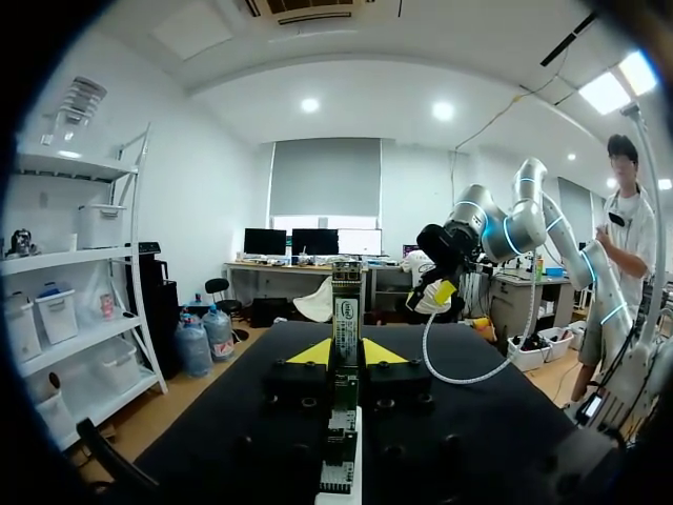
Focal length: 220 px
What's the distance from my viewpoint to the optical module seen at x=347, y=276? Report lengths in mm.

115 millimetres.

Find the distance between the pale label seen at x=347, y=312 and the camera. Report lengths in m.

0.114 metres.

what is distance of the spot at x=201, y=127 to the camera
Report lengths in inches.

69.1 inches.

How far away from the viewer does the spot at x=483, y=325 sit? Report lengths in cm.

151.2 centimetres.

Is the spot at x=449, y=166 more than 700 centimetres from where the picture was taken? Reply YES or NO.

NO.

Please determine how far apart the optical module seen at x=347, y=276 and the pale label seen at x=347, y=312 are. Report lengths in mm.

20 millimetres.

